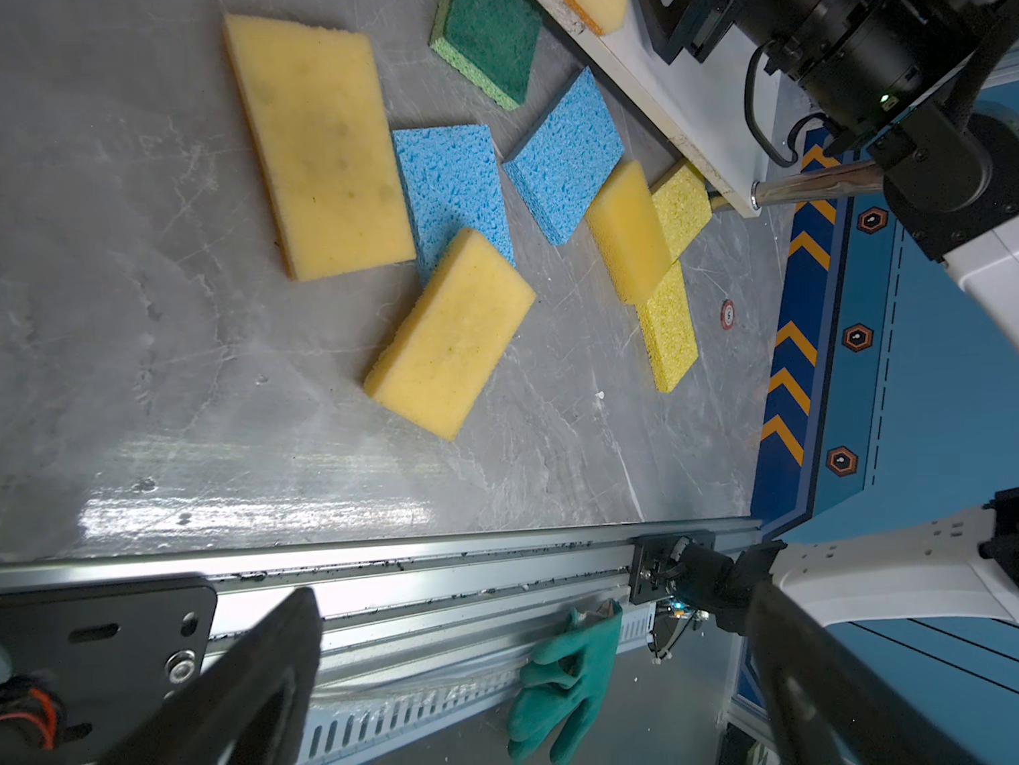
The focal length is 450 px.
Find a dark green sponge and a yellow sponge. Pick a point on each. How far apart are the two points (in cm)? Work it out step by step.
Dark green sponge: pixel (487, 17), depth: about 29.9 cm
Yellow sponge: pixel (434, 369), depth: about 28.1 cm
Gap in the image plane: about 22.0 cm
Depth gap = 29.9 - 28.1 = 1.8 cm
Straight-line distance = sqrt(gap in the image plane^2 + depth gap^2) = sqrt(22.0^2 + 1.8^2) = 22.1 cm
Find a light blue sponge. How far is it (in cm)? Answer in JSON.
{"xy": [559, 168], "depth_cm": 36.3}
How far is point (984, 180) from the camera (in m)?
0.233
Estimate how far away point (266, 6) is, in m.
0.230
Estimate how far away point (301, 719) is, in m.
0.084
